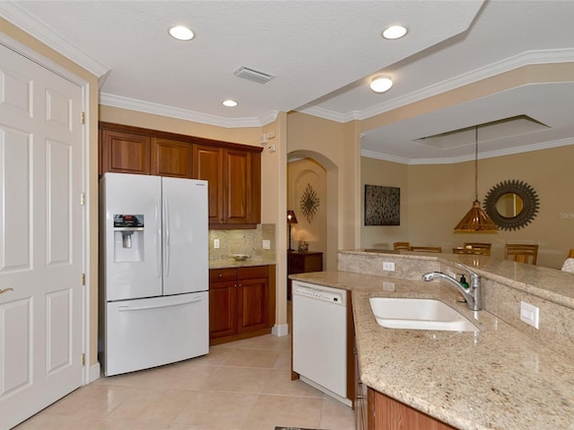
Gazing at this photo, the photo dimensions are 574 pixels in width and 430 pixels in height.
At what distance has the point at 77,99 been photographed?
282 centimetres

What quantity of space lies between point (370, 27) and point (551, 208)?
4.87 metres

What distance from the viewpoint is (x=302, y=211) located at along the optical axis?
6961mm

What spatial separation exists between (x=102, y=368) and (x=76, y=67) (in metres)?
2.64

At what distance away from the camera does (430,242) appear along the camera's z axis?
23.0ft

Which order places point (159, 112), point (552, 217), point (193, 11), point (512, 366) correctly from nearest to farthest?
point (512, 366) < point (193, 11) < point (159, 112) < point (552, 217)

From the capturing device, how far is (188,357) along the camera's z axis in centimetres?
330

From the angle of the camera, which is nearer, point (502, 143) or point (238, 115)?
point (238, 115)

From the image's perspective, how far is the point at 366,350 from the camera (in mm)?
1240

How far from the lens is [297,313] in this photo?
278cm

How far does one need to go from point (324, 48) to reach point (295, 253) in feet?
13.2

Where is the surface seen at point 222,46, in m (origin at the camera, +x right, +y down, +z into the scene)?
(-0.51, -1.33, 2.68)

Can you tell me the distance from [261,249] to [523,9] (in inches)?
136

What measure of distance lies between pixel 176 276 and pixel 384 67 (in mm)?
2710

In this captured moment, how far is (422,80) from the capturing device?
11.8 ft

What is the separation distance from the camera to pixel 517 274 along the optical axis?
5.38 feet

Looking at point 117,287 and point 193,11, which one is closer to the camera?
point 193,11

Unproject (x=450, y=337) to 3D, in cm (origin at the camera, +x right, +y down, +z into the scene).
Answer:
(65, 49, 137)

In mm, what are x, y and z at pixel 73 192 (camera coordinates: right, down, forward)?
(-1731, -183, 2729)

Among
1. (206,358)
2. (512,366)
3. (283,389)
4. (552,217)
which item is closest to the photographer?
(512,366)

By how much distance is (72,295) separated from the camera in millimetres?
2707

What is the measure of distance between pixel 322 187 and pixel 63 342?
479 cm
